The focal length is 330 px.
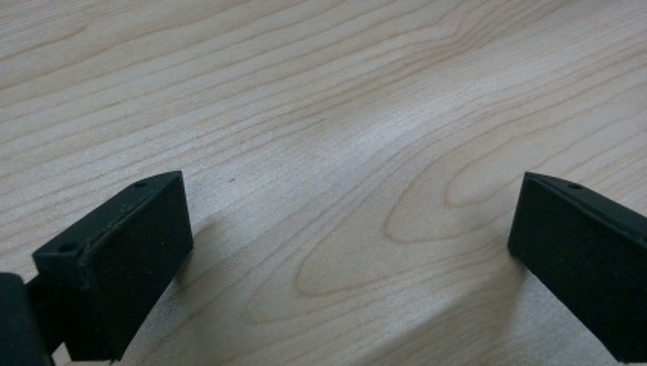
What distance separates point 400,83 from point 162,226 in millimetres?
91

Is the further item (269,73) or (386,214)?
(269,73)

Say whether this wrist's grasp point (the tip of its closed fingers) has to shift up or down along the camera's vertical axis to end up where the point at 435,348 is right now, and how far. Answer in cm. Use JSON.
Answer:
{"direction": "down", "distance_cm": 3.6}

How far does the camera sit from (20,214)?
0.098 m

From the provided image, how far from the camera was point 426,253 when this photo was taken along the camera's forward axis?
9.4 centimetres

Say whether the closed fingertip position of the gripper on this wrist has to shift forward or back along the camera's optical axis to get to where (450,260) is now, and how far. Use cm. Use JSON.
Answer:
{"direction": "back", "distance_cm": 1.9}

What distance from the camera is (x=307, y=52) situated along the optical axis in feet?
0.410

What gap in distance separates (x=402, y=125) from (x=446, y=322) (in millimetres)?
62

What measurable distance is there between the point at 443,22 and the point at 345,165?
0.077 meters

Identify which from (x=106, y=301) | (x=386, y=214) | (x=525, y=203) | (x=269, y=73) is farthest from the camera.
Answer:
(x=269, y=73)

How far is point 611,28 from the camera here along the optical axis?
131mm

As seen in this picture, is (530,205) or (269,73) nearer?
(530,205)

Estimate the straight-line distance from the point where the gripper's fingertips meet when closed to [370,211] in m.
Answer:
0.014

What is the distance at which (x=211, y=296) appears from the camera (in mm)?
89

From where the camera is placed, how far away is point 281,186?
0.336 ft

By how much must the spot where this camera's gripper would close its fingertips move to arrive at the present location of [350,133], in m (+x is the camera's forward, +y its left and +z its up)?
(-0.002, 0.001, 0.023)

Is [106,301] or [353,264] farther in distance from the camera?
[353,264]

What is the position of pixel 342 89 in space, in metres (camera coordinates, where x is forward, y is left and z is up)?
(0.118, -0.007, 0.033)

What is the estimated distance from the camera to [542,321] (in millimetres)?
87

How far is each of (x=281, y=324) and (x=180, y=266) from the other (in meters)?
0.030

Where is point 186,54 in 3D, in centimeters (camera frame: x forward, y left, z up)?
(12.4, 5.1, 4.8)

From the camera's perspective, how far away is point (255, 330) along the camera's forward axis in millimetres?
86

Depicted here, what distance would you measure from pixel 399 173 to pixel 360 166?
1.2 cm

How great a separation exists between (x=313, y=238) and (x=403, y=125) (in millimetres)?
49

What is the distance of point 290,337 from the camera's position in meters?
0.085

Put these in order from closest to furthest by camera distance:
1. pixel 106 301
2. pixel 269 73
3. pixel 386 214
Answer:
1. pixel 106 301
2. pixel 386 214
3. pixel 269 73

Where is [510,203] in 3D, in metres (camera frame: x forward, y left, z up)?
(0.101, -0.058, -0.007)
